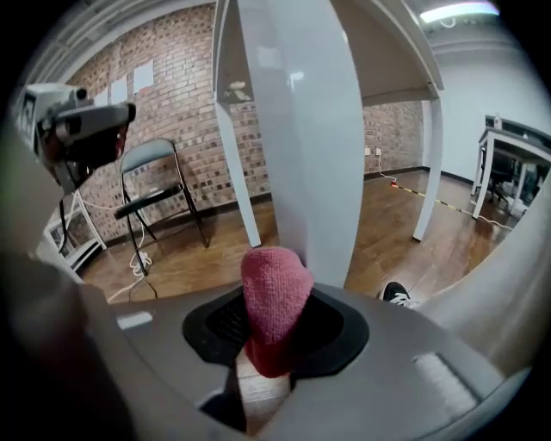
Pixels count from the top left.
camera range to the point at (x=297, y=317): 0.068m
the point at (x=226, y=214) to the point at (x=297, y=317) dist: 1.174m
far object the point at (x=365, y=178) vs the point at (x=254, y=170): the point at (x=365, y=178)
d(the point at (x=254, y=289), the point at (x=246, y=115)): 1.258m
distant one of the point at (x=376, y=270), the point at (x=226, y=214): the point at (x=226, y=214)
